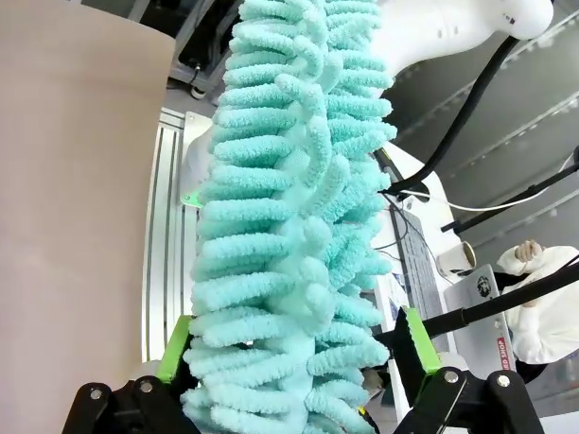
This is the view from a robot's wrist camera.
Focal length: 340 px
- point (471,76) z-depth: 7.0 feet
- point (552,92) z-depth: 5.6 feet
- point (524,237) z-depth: 6.1 feet
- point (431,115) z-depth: 7.8 feet
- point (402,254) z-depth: 2.6 feet
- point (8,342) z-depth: 0.8 feet
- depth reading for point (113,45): 1.8 feet
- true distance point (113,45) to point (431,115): 7.7 feet
